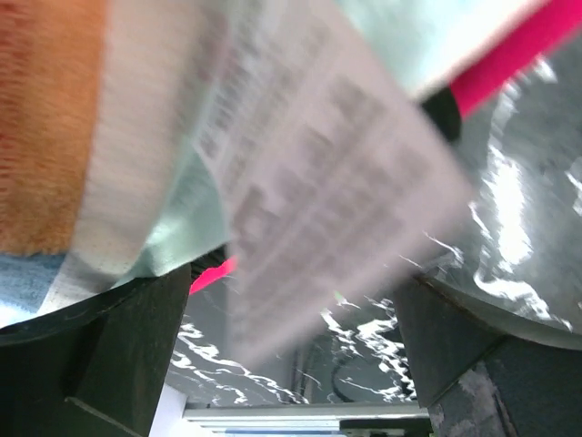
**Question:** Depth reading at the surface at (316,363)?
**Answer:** 28.2 centimeters

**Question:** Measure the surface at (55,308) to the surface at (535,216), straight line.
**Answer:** 18.0 centimeters

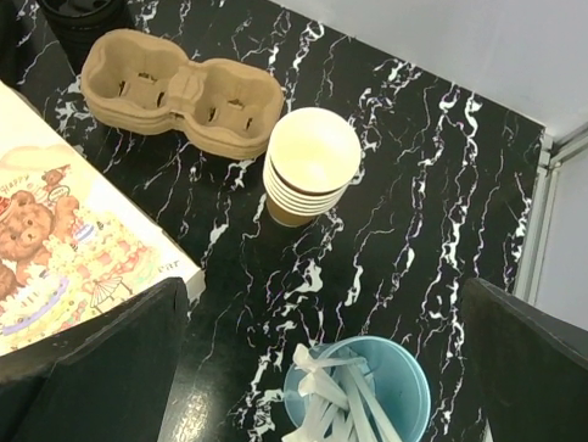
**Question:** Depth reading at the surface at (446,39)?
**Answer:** 63.0 centimeters

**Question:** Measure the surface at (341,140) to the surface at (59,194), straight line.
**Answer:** 26.7 centimeters

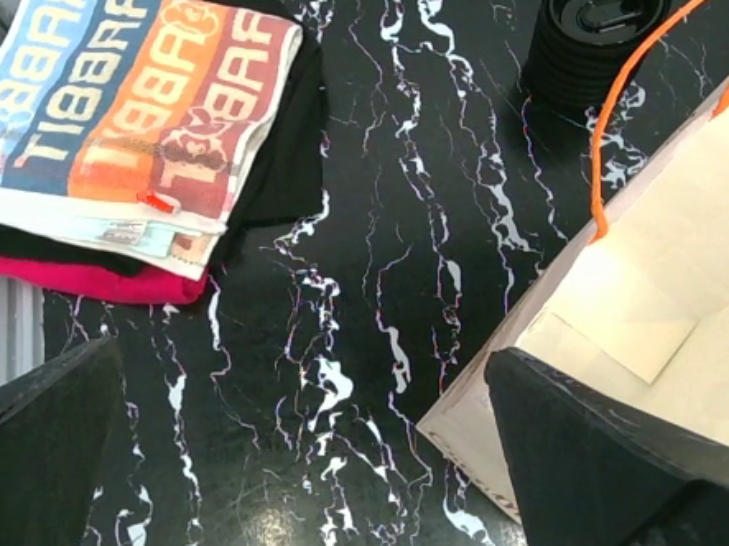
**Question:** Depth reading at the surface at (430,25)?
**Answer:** 60.0 centimeters

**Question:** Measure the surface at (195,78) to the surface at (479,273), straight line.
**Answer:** 29.2 centimeters

